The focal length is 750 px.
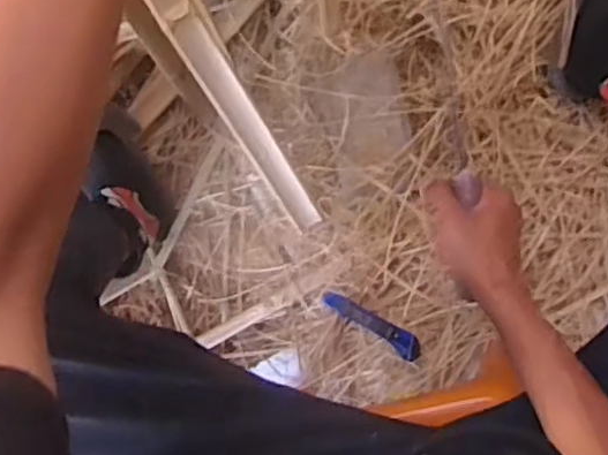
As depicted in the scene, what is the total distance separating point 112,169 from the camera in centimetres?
94.1

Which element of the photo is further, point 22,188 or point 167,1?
point 167,1

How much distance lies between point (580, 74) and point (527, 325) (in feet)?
1.372

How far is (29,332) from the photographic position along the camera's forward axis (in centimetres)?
36.5

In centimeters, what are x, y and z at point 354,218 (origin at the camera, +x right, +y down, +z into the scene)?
(6.4, -1.1, 93.0)

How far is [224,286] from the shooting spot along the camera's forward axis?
101.6cm

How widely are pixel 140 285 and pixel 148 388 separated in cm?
49.8

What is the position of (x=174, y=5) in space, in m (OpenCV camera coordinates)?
(-0.117, -0.202, 0.705)

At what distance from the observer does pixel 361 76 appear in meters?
0.941

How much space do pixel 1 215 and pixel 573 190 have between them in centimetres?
73.3

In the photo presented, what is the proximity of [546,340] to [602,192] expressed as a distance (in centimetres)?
38.9

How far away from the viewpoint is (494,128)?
0.921 meters

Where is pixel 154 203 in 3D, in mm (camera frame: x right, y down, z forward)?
(-195, -31, 1004)

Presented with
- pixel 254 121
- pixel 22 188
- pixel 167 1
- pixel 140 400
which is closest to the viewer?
pixel 22 188

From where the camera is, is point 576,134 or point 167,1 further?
point 576,134

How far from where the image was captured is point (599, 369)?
1.922 ft

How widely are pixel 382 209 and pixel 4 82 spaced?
0.606 metres

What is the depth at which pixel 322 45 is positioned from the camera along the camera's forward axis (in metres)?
0.888

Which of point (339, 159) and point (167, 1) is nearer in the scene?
point (167, 1)

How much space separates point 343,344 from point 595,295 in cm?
32.8

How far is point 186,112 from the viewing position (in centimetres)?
100.7

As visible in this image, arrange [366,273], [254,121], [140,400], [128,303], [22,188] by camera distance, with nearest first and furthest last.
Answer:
[22,188], [140,400], [254,121], [366,273], [128,303]

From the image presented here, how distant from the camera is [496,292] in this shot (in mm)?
619
